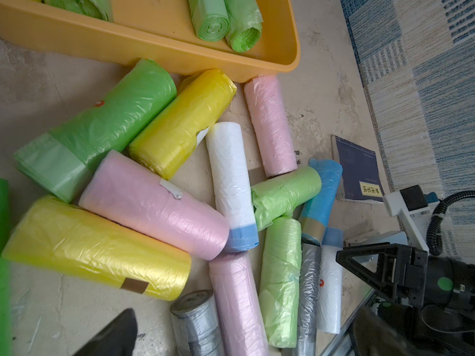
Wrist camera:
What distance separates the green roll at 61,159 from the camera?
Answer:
16.5 cm or so.
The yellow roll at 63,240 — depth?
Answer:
Estimated at 15.6 cm.
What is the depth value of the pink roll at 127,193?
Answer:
The depth is 18.0 cm.
